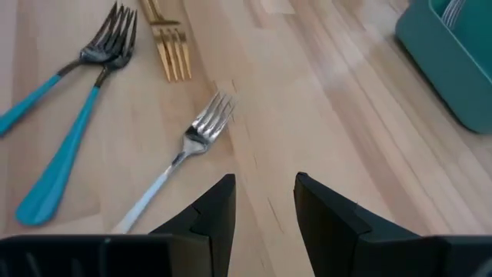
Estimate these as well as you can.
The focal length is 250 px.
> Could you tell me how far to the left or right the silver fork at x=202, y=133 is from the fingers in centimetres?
left 4.2 centimeters
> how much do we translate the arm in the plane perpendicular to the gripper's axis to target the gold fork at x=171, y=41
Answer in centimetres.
left 7.2 centimeters / up 5.9 centimeters
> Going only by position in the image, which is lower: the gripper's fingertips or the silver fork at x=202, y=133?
the gripper's fingertips
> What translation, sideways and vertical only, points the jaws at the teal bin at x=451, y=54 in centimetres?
right 21.1 centimeters / up 4.9 centimeters
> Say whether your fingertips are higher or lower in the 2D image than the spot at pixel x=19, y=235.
higher
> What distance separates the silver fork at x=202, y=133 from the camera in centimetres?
18.5 centimeters
